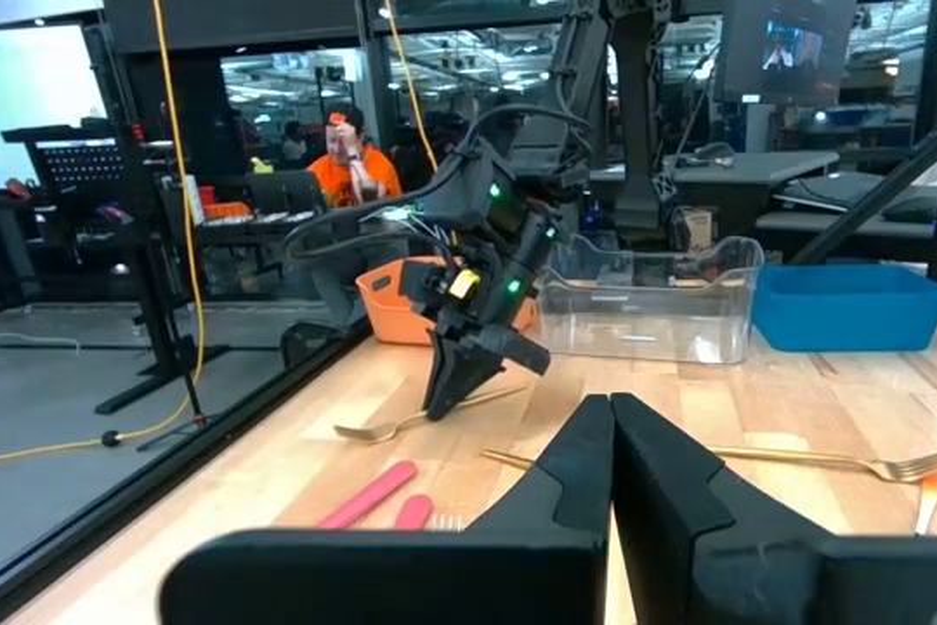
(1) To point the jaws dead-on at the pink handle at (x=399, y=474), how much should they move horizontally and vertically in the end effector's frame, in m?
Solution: left: 0.125 metres, down: 0.196 metres
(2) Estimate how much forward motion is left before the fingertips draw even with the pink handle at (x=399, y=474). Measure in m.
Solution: 0.254 metres
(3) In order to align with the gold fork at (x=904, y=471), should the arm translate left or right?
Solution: right
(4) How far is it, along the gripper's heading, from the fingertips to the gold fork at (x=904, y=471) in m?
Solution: 0.240 metres
